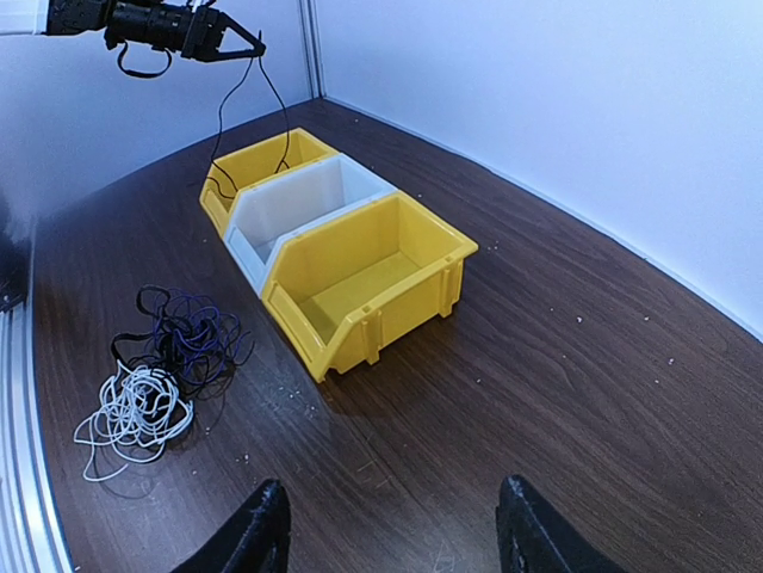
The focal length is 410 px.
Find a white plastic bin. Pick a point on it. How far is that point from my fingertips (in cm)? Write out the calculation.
Where the fingertips would meet: pixel (393, 501), depth ≈ 9.2 cm
White plastic bin: pixel (298, 202), depth ≈ 49.5 cm
Forward = object depth − fingertip depth = 49.5 − 9.2 = 40.3 cm
Right of the fingertips ≈ -11.3 cm
Down from the fingertips ≈ -15.7 cm
Distance = √(forward² + right² + down²) = √(40.3² + (-11.3)² + (-15.7)²) = 44.7 cm
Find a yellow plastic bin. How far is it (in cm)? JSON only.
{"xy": [351, 285], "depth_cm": 43.8}
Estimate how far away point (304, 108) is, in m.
0.846
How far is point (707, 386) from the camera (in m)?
0.319
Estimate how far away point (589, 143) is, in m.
0.477
